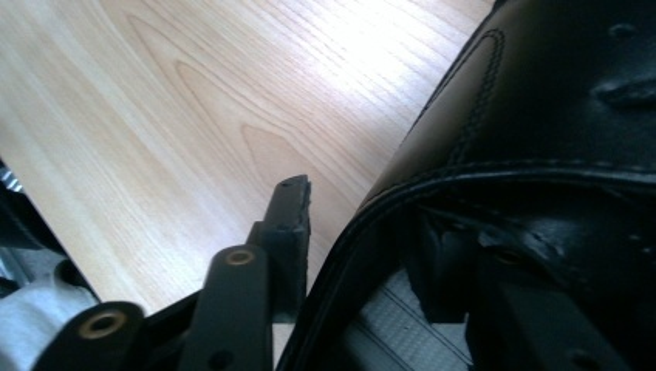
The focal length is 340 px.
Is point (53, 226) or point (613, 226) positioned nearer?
point (613, 226)

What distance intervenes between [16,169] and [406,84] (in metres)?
0.246

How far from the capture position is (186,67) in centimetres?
18.9

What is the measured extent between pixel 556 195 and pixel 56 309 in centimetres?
29.8

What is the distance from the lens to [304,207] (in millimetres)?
87

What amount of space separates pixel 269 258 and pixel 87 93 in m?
0.201

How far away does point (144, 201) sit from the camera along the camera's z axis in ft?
0.613

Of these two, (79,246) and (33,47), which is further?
(33,47)

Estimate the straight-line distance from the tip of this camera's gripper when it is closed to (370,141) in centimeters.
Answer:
5.5

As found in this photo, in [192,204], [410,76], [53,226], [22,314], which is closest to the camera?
[410,76]

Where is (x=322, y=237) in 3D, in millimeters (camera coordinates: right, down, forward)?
(-2, 25, 159)

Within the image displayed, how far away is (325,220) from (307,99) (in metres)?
0.061

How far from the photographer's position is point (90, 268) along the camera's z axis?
0.192 meters

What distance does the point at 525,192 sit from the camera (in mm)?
64

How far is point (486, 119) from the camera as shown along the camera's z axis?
6.1cm

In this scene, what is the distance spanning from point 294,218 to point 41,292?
0.853 feet

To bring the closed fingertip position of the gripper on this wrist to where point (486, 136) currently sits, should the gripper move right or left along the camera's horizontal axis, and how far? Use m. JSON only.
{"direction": "right", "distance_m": 0.019}

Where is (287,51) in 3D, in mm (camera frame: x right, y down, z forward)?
(-21, -69, 174)

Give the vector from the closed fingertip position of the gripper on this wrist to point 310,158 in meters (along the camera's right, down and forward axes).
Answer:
(-0.017, -0.020, 0.053)

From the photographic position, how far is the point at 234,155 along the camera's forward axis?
175mm

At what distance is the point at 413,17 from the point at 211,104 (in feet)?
0.369

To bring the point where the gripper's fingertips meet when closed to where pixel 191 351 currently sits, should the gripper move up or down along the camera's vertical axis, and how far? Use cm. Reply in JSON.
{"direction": "down", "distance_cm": 1.8}

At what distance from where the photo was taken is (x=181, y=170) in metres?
0.183

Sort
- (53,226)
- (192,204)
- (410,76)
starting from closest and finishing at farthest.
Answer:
1. (410,76)
2. (192,204)
3. (53,226)

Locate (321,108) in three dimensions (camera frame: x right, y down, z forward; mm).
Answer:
(-3, -38, 166)

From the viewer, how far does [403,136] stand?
0.155 metres

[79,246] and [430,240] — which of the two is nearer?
[430,240]
